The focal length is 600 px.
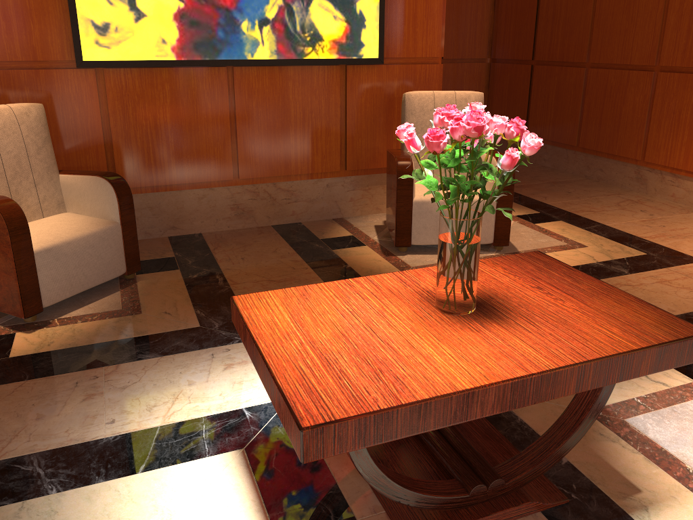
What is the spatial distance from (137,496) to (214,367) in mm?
739

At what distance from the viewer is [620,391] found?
232 centimetres

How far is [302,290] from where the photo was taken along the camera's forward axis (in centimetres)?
189

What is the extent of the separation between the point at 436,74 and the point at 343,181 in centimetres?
106

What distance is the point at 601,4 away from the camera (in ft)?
18.0

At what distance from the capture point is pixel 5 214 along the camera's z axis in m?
2.67

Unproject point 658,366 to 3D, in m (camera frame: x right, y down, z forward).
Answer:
(0.82, 0.34, 1.58)

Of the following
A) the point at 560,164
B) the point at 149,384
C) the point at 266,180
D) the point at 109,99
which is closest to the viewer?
the point at 149,384

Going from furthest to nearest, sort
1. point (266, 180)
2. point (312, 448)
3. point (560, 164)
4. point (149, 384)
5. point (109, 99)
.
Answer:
1. point (560, 164)
2. point (266, 180)
3. point (109, 99)
4. point (149, 384)
5. point (312, 448)

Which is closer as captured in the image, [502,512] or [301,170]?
[502,512]

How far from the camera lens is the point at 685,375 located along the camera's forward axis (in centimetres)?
243

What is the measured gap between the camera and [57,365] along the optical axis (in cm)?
249

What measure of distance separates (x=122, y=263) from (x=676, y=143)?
4342 millimetres

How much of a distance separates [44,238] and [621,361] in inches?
102

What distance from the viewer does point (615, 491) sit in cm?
180

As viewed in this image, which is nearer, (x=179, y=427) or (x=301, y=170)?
(x=179, y=427)

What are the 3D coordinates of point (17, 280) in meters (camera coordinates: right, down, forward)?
(-1.50, 0.20, 2.74)

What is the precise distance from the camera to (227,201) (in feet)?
13.8

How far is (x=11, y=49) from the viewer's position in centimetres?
345

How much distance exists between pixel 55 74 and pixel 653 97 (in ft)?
15.1

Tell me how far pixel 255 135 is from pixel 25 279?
1.83m

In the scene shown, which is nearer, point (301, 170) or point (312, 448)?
point (312, 448)

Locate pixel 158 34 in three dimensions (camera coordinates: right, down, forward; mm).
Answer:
(-1145, -1230, 3655)
